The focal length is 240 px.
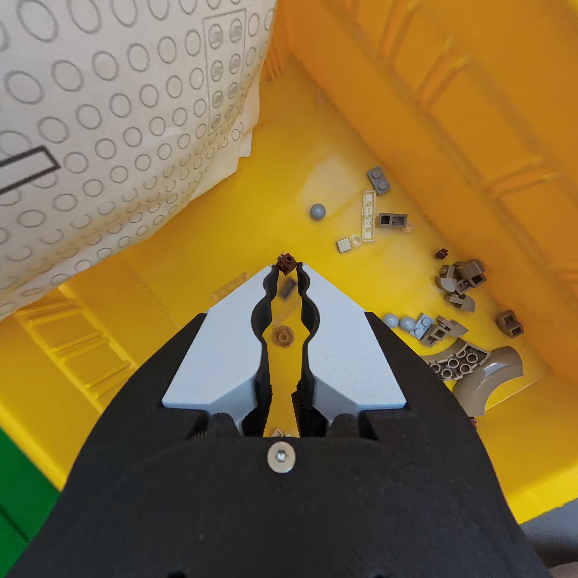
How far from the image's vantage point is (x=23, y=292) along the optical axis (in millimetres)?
86

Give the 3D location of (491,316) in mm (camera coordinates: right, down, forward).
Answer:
(131, 18, 156)

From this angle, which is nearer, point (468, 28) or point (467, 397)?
point (468, 28)

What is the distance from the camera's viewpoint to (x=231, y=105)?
101 mm

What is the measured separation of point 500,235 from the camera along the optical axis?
115mm

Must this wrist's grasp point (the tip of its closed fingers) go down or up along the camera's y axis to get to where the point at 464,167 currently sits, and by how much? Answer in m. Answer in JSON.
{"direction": "up", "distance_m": 0.038}

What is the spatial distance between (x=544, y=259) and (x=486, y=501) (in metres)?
0.11

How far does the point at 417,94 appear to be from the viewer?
99 mm

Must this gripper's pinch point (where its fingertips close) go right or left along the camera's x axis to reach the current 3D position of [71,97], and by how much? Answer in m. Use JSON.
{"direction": "left", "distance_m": 0.051}

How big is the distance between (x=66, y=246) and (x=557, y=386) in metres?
0.26

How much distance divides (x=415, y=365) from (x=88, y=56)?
0.12 metres

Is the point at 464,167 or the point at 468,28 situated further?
the point at 464,167

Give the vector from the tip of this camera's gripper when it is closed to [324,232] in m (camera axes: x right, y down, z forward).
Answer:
(0.024, -0.024, 0.010)

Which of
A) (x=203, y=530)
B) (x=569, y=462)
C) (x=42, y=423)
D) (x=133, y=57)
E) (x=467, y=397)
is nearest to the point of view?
(x=203, y=530)

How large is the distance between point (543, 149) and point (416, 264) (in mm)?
86

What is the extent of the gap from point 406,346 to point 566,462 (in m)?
0.13

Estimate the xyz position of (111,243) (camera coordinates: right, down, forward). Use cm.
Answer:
(-7.4, -1.9, 10.1)

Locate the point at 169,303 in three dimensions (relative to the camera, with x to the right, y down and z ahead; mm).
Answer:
(-92, 11, 185)

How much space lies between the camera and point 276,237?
16.7 centimetres

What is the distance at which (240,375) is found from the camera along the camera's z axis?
0.07 m

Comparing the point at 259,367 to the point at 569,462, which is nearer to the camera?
the point at 259,367

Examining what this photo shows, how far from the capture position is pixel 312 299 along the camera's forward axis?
103 mm

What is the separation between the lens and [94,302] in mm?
146

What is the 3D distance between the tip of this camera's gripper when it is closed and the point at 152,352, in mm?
102

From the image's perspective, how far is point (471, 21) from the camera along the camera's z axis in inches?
2.70

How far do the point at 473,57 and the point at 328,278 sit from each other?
0.380 ft

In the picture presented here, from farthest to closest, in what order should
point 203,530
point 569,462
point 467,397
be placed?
1. point 467,397
2. point 569,462
3. point 203,530
